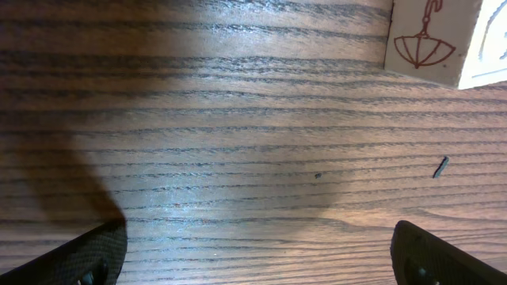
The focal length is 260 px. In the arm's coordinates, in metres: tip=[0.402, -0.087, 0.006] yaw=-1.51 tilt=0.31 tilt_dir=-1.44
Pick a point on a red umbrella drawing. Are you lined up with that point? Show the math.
Red umbrella drawing: at (423, 49)
Where the gripper would land: (240, 205)
Offset right in the picture ≈ 0.056 m
Offset up in the picture ≈ 0.064 m
Picture right, in the arm's axes = (cos(yaw), sin(yaw)) = (cos(-1.51), sin(-1.51)) = (0.061, -0.998)
Picture up, in the arm's axes = (-sin(yaw), cos(yaw)) = (0.998, 0.061)
Move = offset right * picture right + offset up * picture up = 0.056 * (0.061, -0.998) + 0.064 * (0.998, 0.061) = (0.067, -0.052) m
Target = tip + move = (0.402, -0.087) + (0.067, -0.052) = (0.469, -0.139) m
Length of the move = sqrt(0.067^2 + (-0.052)^2) = 0.085 m
Lined up (within 0.02 m)? 0.085 >= 0.02, so no
